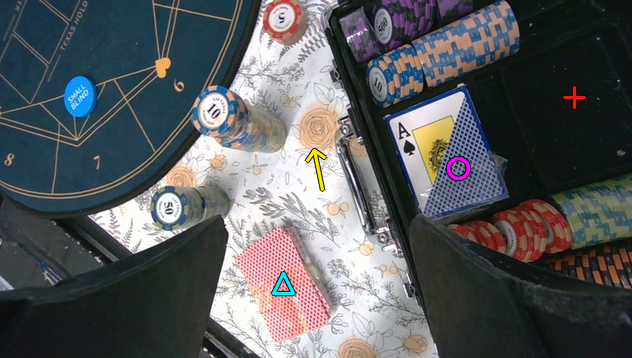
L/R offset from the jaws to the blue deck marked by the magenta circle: Right 0.107 metres
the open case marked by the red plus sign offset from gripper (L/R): Right 0.190 metres
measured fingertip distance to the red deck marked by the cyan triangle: 0.171 metres
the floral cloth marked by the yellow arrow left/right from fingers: Left 0.004 metres
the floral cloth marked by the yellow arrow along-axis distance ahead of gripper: 0.142 metres
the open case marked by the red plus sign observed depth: 0.237 metres
